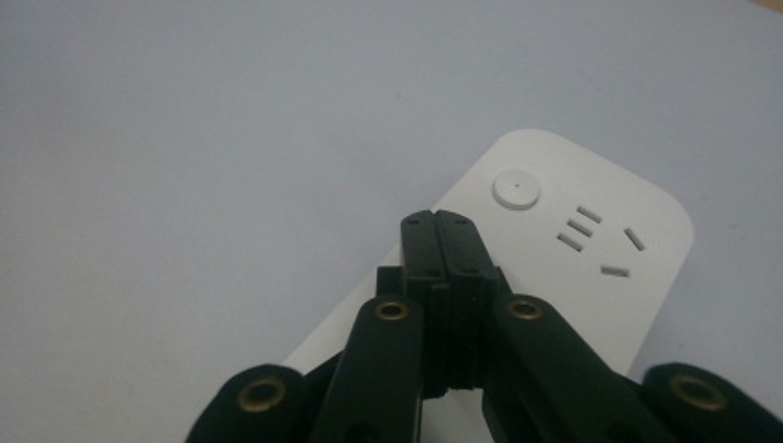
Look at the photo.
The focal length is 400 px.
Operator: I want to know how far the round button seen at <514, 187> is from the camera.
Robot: around 12.3 centimetres
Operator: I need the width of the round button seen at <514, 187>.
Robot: around 1.4 centimetres
